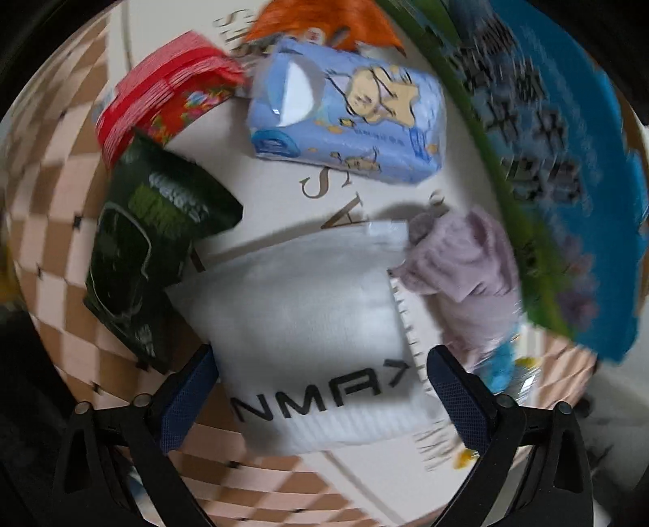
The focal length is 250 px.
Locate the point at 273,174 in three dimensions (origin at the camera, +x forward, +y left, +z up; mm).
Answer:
(163, 35, 70)

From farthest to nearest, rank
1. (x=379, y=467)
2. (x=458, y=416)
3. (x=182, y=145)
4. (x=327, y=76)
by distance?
(x=379, y=467)
(x=182, y=145)
(x=327, y=76)
(x=458, y=416)

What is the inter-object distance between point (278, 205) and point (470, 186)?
160mm

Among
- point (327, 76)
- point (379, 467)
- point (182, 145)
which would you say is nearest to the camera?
point (327, 76)

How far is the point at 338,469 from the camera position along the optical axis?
210mm

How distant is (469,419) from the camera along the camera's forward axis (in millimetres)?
71

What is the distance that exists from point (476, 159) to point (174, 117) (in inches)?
9.79

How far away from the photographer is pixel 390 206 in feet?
0.58

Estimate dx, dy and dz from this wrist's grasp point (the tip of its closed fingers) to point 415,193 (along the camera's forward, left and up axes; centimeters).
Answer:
(4.9, -7.0, 9.9)

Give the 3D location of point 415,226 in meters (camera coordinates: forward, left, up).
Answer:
(0.146, -0.057, 0.030)

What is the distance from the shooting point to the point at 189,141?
14.6cm

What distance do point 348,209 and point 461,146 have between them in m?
0.12

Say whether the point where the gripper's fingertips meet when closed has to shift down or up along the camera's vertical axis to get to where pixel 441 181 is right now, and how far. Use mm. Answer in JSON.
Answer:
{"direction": "up", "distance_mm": 112}

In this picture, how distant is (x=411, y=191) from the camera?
178 millimetres

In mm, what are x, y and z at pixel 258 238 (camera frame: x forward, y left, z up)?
(170, 45, 25)

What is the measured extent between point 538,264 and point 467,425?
146mm

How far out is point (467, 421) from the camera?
7.3 centimetres

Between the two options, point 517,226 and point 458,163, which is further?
point 458,163

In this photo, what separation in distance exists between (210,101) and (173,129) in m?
0.04

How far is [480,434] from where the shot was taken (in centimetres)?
6.1

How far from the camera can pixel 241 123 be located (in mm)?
150

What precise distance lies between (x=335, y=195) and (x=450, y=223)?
8.1 centimetres

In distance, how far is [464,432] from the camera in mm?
73

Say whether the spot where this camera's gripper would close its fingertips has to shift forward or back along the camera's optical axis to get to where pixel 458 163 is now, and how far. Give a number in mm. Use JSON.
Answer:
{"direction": "forward", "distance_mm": 45}

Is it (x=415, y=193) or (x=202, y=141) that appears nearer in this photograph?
(x=202, y=141)

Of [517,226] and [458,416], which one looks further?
[517,226]

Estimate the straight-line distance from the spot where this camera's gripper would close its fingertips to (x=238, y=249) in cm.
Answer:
9.0
